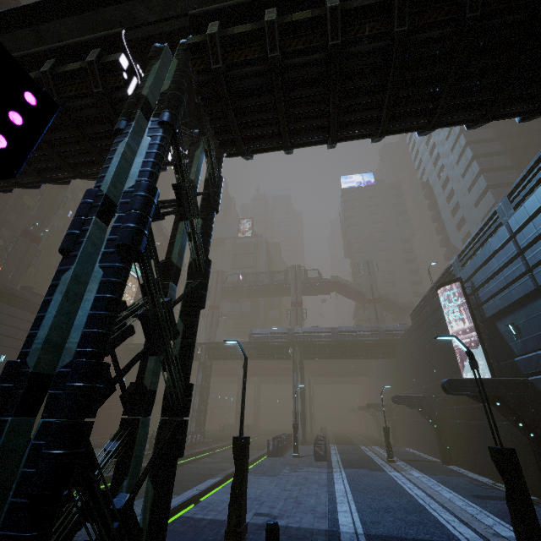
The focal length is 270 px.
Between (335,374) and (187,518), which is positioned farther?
(335,374)

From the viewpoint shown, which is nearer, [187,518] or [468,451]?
[187,518]

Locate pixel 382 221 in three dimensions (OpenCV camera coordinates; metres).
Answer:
(30.46, -13.45, 73.56)

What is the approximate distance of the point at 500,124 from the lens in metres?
42.5

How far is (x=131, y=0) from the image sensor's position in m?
6.66

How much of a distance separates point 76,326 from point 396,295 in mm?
68745

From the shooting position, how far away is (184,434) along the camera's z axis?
17.2 ft

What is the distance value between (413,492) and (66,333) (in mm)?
16727

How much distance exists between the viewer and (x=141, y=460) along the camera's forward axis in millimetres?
5305

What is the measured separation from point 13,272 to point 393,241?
7324 centimetres

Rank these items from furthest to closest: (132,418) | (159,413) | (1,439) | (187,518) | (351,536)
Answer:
(159,413), (187,518), (351,536), (132,418), (1,439)

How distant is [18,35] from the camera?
290 inches

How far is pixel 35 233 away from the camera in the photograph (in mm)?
33875

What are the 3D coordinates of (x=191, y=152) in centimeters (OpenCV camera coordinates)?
(-268, -401, 919)

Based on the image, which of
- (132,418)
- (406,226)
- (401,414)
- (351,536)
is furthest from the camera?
(406,226)

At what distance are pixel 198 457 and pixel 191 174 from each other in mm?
29645

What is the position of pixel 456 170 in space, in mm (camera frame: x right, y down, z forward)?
(30631, -16537, 44656)

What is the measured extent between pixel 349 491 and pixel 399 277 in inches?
2349

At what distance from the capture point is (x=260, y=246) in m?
76.6

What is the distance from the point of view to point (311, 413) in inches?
2003

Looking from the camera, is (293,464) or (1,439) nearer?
(1,439)

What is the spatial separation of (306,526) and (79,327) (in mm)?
9847

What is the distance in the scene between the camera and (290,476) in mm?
15844
